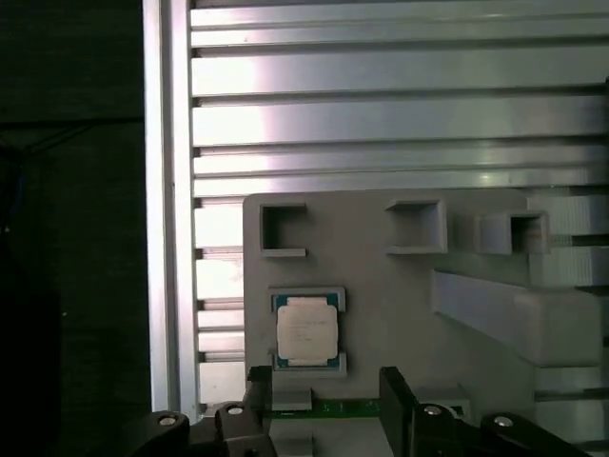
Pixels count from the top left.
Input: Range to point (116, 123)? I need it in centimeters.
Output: 110.9 cm
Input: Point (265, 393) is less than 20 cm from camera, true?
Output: yes
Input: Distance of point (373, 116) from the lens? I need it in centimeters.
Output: 29.7 cm
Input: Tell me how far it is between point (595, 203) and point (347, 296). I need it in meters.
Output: 0.208 m
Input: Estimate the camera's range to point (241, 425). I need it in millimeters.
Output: 100 mm
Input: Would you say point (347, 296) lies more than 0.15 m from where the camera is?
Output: yes
